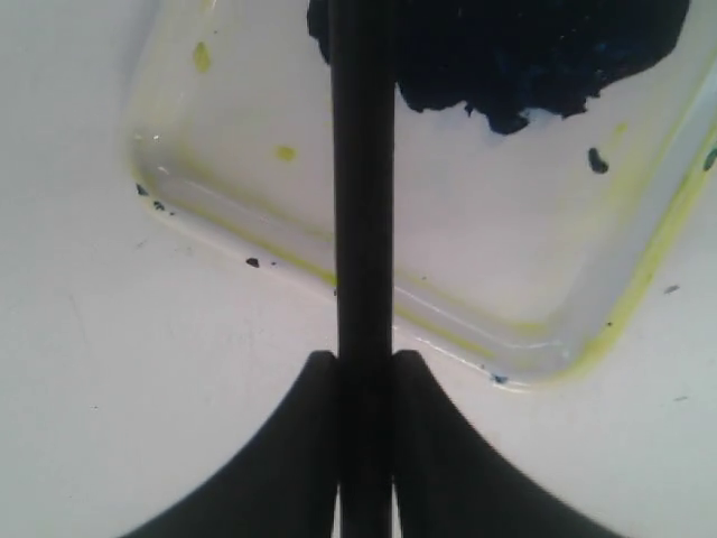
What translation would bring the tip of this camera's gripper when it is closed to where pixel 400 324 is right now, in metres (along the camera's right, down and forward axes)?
(0.015, -0.002, 0.085)

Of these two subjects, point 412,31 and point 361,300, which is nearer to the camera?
point 361,300

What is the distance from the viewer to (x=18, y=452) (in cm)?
23.5

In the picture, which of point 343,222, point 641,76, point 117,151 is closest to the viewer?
point 343,222

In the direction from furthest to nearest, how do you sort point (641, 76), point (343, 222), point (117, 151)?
point (117, 151) > point (641, 76) > point (343, 222)

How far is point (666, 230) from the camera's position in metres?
0.194

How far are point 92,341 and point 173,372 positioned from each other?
3.5cm

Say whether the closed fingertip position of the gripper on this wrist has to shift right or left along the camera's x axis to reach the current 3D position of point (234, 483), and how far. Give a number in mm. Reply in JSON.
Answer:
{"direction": "left", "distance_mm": 17}

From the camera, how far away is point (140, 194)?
0.203 m

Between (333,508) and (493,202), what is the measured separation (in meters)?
0.130

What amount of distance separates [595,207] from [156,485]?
205 mm

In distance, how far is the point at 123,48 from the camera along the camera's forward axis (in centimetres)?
21.0

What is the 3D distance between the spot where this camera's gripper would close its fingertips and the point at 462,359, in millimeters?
93

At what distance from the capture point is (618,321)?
19.9 cm

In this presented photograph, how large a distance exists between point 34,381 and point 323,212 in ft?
0.460

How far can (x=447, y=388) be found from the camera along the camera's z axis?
213mm

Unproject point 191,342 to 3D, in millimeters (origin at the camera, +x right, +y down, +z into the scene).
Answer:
(-66, 39, 221)

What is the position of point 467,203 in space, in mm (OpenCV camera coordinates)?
(41, -15, 204)

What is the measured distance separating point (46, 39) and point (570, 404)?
9.55 inches

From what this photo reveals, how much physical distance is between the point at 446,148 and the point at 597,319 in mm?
83

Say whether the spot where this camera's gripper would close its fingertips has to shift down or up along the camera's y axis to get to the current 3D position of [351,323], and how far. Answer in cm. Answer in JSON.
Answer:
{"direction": "up", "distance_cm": 1.7}

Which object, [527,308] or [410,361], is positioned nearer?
[410,361]

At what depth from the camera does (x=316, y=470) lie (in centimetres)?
7.7

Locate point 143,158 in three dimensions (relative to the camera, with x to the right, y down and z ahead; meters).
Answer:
(-0.080, -0.032, 0.209)

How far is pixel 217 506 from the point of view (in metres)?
0.065

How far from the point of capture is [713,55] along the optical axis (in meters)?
0.189
